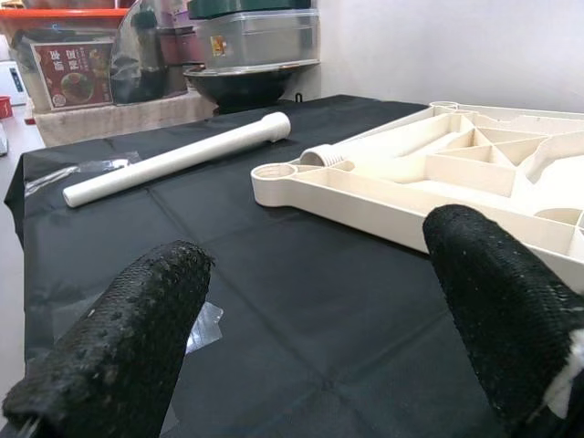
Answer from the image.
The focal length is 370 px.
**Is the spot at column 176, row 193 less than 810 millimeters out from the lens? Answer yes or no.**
yes

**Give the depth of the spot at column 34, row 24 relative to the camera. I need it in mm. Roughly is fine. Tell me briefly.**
The z-distance from the camera to the spot at column 34, row 24 is 1011 millimeters.

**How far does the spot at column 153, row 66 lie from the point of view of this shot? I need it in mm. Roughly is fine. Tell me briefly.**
The z-distance from the camera to the spot at column 153, row 66 is 1225 millimeters.

